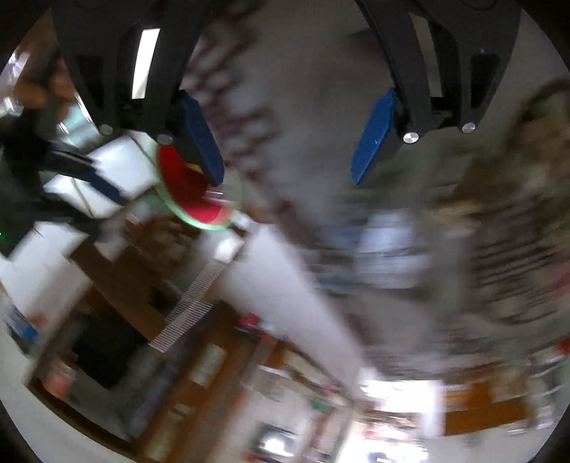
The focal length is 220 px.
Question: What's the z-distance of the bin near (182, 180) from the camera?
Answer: 494 millimetres.

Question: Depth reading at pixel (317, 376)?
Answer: 2560 millimetres.

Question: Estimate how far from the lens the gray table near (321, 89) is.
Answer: 162 millimetres.

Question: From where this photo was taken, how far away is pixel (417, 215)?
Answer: 203 millimetres.

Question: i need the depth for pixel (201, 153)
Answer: 83 millimetres.

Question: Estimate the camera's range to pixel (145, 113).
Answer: 55 millimetres.

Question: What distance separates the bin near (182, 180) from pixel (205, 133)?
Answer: 481 millimetres.

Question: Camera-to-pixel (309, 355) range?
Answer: 2489 millimetres.

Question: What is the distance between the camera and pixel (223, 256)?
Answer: 740 millimetres.

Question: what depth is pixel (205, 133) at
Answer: 82 millimetres.

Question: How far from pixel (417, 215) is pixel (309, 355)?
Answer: 2733 millimetres.

